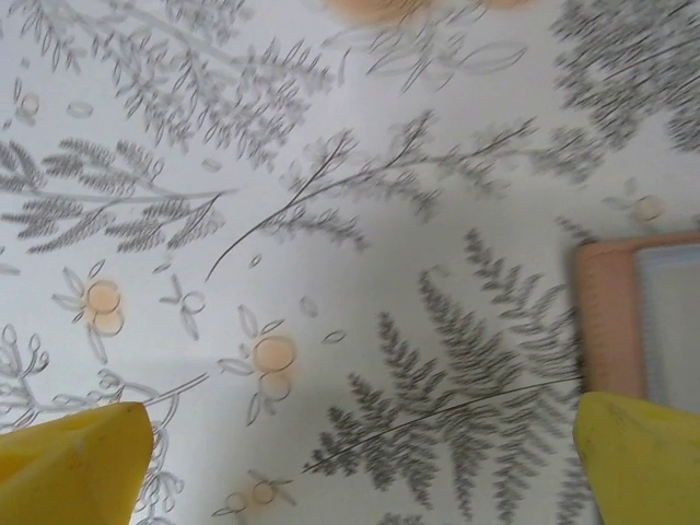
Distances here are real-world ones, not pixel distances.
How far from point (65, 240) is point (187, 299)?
0.04 meters

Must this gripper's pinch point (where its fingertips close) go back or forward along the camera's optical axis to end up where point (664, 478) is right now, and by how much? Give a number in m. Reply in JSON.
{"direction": "back", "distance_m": 0.026}

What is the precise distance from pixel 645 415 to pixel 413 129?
0.10 m

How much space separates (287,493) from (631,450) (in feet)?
0.32

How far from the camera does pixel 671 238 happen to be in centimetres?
13.1

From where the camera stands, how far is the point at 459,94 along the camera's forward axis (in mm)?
135

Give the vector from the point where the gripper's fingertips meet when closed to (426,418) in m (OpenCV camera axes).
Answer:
(0.021, 0.014, 0.039)

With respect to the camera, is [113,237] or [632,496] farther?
[113,237]

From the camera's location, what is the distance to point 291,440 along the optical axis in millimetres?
133

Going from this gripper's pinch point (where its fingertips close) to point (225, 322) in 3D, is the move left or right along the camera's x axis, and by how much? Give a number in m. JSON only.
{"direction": "left", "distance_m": 0.042}

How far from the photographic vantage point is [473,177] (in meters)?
0.13

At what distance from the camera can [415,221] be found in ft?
0.44

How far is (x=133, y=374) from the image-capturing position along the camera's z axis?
135 millimetres

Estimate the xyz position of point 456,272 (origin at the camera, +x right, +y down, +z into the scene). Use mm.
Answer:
(32, 3, 134)

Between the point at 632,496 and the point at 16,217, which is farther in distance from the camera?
the point at 16,217

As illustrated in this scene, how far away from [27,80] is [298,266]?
10.8 cm

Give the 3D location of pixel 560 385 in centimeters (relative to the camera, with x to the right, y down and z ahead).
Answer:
(6.4, 3.8, 13.2)

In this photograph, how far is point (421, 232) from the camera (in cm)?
13.4

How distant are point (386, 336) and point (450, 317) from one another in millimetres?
21

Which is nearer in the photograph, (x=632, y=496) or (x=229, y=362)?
(x=632, y=496)

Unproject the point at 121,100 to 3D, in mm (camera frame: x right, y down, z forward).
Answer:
(-75, -53, 137)

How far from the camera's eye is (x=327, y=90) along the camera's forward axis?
0.14 m

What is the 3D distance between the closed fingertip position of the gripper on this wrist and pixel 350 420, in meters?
0.04

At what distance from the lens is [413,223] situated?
134mm

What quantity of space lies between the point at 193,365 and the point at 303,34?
0.367 feet
